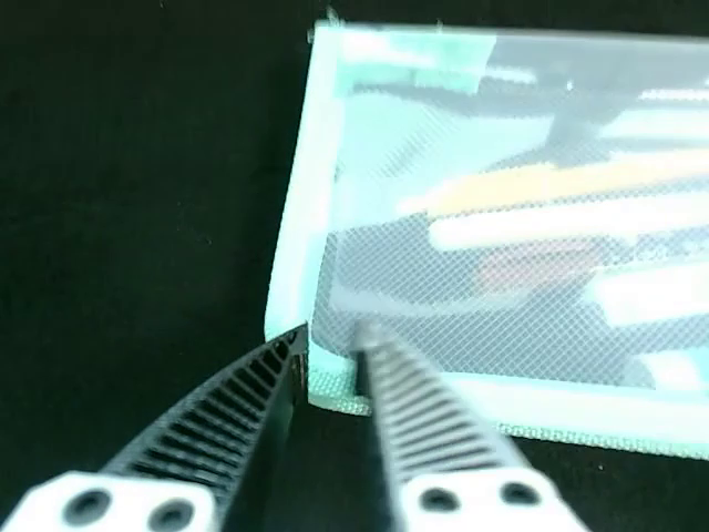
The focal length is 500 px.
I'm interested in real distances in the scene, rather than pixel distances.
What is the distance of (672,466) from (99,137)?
0.877ft

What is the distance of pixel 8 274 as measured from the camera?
0.690 ft

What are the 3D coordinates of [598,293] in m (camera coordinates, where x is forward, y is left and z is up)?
(0.179, -0.087, -0.010)

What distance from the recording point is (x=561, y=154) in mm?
199

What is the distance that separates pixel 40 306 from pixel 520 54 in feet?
0.725

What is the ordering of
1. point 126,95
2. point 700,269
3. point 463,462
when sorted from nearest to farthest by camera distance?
point 463,462 → point 700,269 → point 126,95

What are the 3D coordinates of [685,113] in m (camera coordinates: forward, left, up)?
(0.198, -0.131, 0.060)

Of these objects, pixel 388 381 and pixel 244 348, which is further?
pixel 244 348

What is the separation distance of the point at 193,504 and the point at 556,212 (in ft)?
0.542

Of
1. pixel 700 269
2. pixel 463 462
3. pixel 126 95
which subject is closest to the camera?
pixel 463 462

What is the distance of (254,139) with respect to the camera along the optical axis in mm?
229

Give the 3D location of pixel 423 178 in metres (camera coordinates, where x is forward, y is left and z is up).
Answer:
(0.199, -0.027, 0.034)

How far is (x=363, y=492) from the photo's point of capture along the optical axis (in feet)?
0.542

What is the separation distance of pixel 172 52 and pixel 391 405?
232mm

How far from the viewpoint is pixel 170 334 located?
0.193 m

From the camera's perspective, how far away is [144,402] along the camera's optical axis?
0.184 m

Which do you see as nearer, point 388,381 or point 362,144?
point 388,381

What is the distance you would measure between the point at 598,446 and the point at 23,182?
0.854 ft

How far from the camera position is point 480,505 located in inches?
2.91

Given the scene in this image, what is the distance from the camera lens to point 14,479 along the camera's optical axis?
0.176m

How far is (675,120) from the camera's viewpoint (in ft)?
0.649

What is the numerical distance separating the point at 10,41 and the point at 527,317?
30.3cm

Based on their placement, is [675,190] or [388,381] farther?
[675,190]
